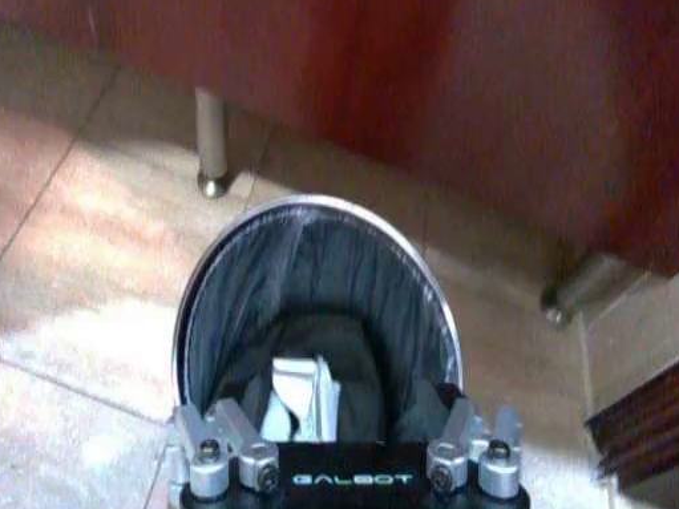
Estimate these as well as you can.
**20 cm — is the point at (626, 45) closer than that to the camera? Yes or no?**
no

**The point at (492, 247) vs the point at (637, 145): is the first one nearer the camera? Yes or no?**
no

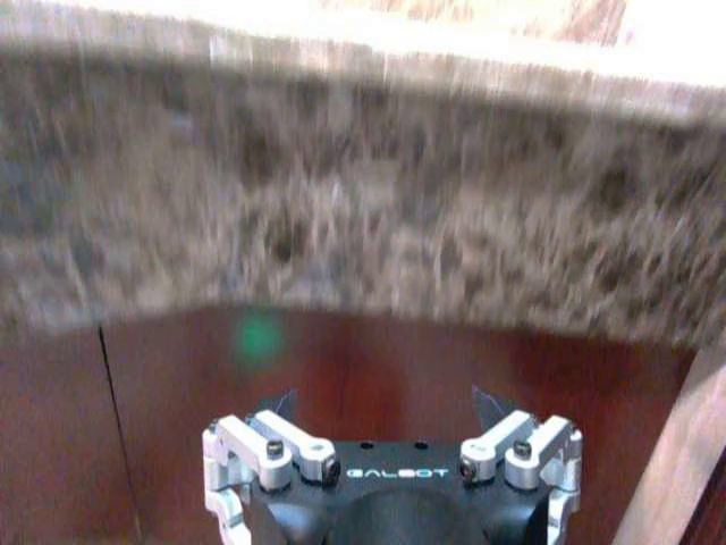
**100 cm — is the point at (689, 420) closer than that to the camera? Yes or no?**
yes

